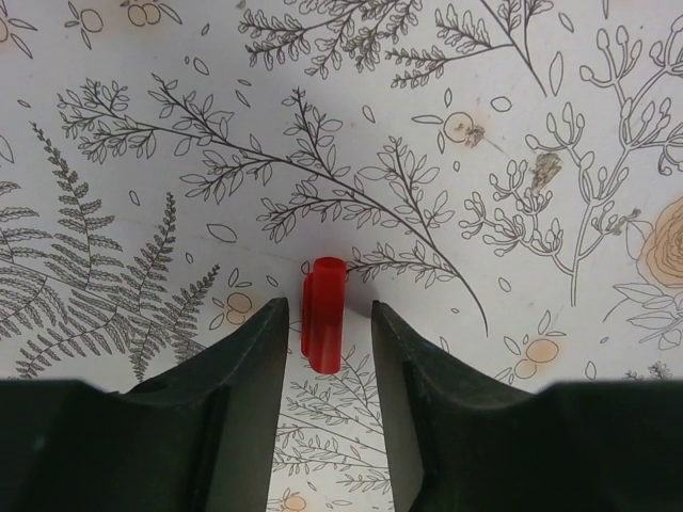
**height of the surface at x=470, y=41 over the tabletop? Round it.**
0 cm.

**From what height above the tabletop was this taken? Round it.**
13 cm.

